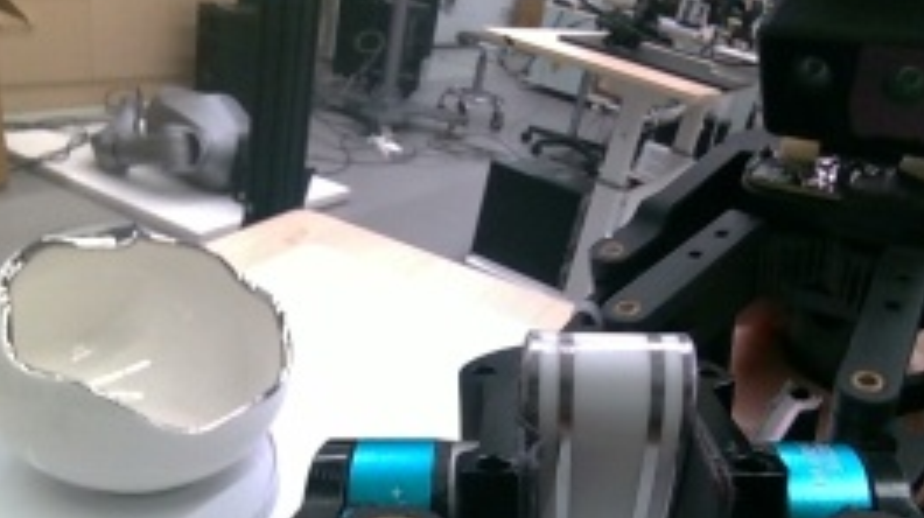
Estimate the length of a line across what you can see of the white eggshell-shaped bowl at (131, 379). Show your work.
Real size ≈ 12.3 cm
Edge pixels: (97, 487), (155, 234)
Size in the image = √((155 - 97)² + (487 - 234)²) = 260 px
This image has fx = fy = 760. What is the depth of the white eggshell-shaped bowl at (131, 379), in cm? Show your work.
Distance = focal length × real size / size in the image = 760 × 12.3 / 260 = 36.0 cm
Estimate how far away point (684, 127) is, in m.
2.90
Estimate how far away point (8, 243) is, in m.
1.88
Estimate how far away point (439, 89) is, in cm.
431.4
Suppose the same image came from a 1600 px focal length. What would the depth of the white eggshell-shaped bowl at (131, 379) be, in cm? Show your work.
Distance = focal length × real size / size in the image = 1600 × 12.3 / 260 = 75.7 cm
